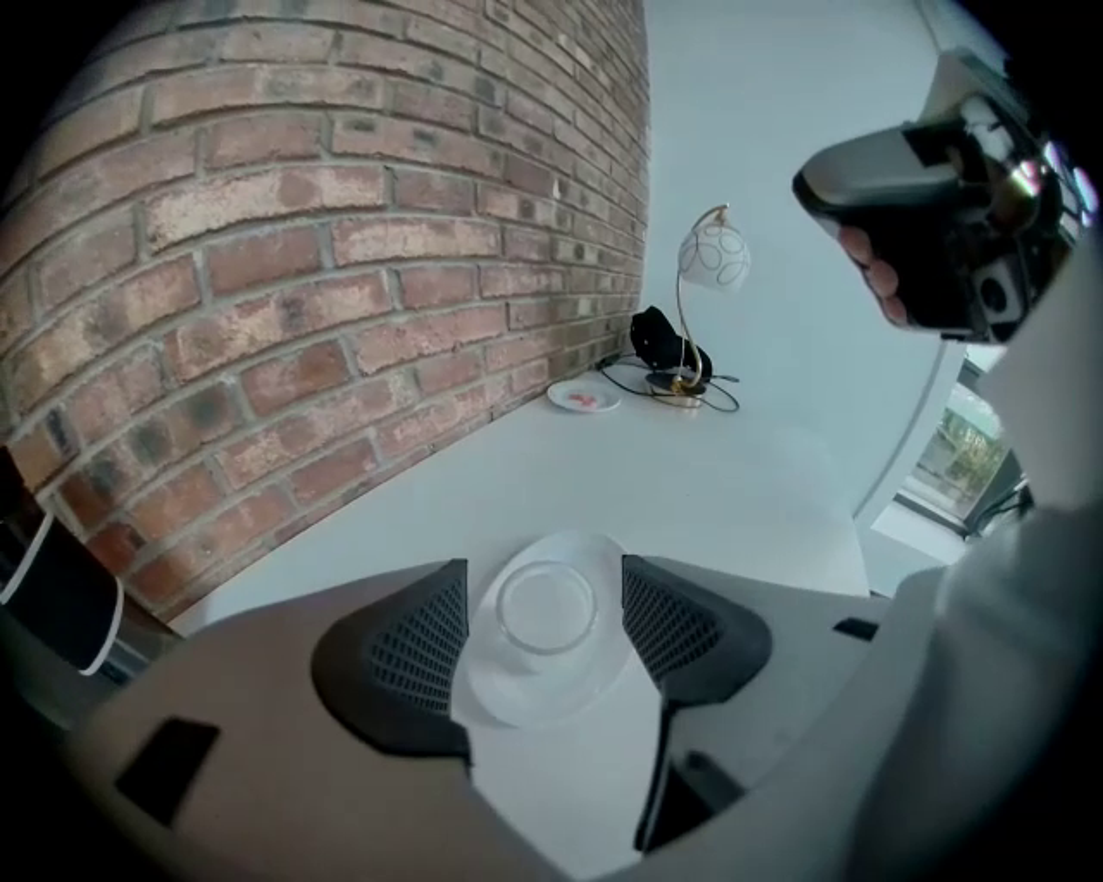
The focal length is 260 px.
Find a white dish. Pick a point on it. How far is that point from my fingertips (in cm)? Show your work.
Where the fingertips would meet: at (567, 556), depth ≈ 11.0 cm
White dish: at (583, 397), depth ≈ 53.4 cm
Forward = object depth − fingertip depth = 53.4 − 11.0 = 42.4 cm
Right of the fingertips ≈ 6.2 cm
Down from the fingertips ≈ -13.6 cm
Total distance = √(forward² + right² + down²) = √(42.4² + 6.2² + (-13.6)²) = 45.0 cm
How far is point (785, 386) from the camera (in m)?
0.67
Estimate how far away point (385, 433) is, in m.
0.30
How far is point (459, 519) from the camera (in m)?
0.28
